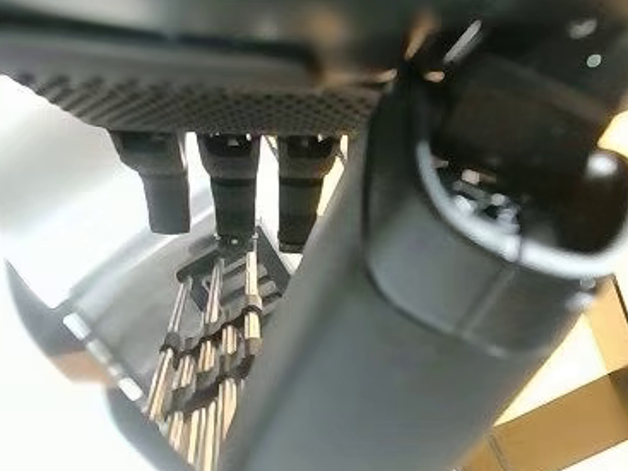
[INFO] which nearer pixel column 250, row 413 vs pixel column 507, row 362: Pixel column 507, row 362.
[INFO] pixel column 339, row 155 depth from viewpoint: 0.14 m.
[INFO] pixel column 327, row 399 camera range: 0.07 m.
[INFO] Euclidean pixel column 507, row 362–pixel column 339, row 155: 0.09 m.
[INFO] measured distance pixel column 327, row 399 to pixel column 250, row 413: 0.02 m.
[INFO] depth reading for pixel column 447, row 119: 0.06 m.
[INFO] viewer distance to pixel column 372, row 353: 0.06 m.
